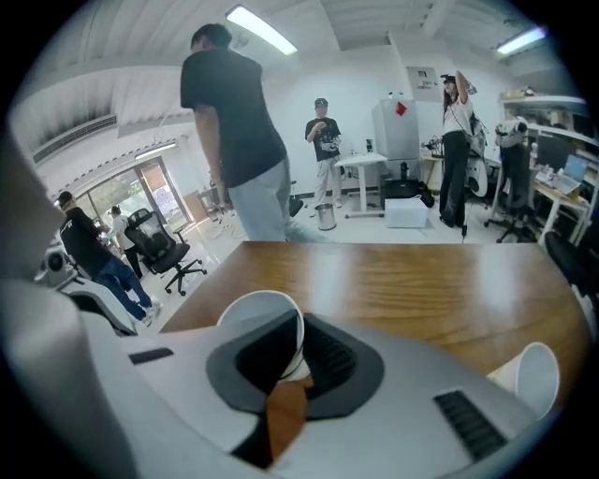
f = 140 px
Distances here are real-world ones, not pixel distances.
the spot at (414, 165)–the spot at (227, 159) distance = 2.2 metres.
d(the spot at (383, 197), the spot at (402, 152)) = 0.7 metres.
the spot at (400, 253) depth (from camera) = 0.3 metres.
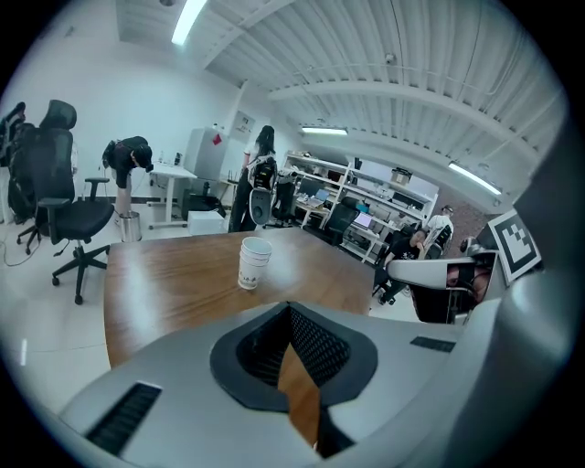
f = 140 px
the spot at (328, 137)–the spot at (360, 228) distance = 2.9 metres.
d(the spot at (304, 185), the spot at (276, 199)) = 1.0 metres.
the spot at (182, 169) depth (from camera) = 1.7 metres.
